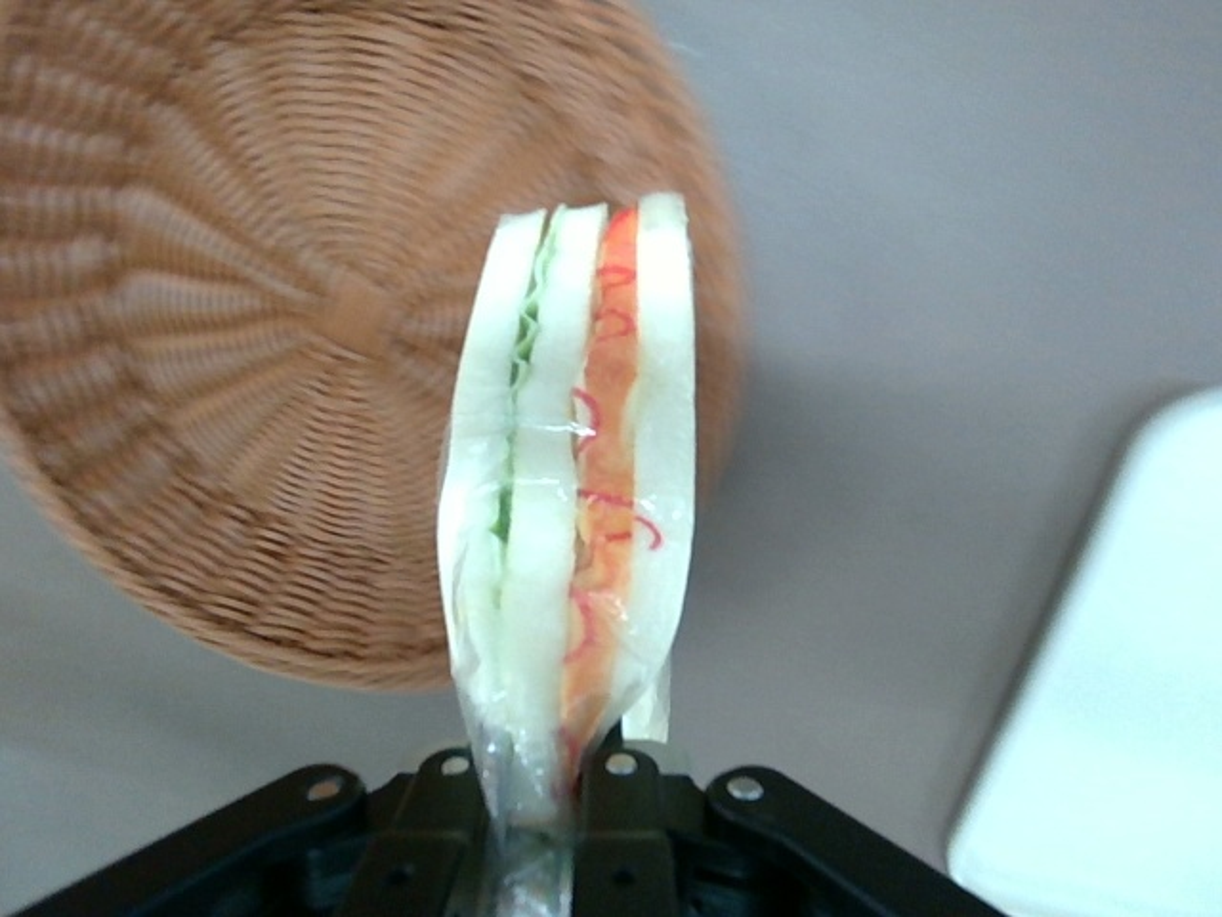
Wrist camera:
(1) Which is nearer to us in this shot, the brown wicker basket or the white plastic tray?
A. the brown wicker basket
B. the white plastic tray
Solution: A
